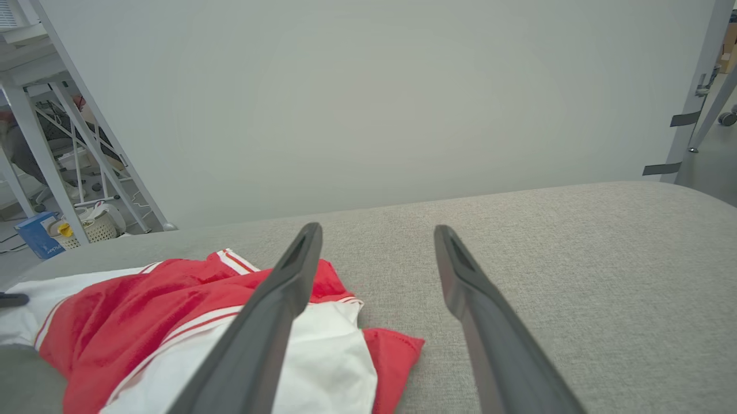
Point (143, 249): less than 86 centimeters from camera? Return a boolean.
true
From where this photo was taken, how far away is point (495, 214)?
32.7 centimeters
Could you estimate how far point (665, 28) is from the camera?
38.7 centimeters
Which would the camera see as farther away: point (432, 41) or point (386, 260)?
point (432, 41)
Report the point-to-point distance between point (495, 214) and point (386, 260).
14.5 centimeters
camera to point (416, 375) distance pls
18.0 centimeters
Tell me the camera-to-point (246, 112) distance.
55.0 centimeters
